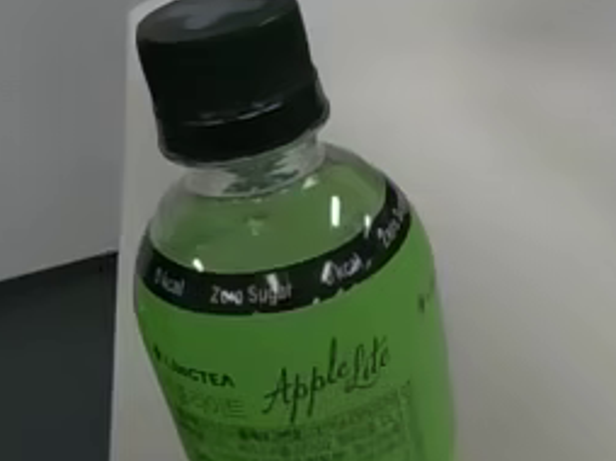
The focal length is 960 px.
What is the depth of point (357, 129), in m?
0.595
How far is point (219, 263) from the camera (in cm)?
17.2
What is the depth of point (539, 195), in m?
0.502
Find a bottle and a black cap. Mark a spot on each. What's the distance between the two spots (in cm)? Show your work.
Bottle: at (297, 333), depth ≈ 17.3 cm
Black cap: at (219, 74), depth ≈ 15.8 cm
Difference across the image ≈ 4.4 cm
Depth difference = 17.3 − 15.8 = 1.5 cm
Distance = √(difference across the image² + depth difference²) = √(4.4² + 1.5²) = 4.6 cm
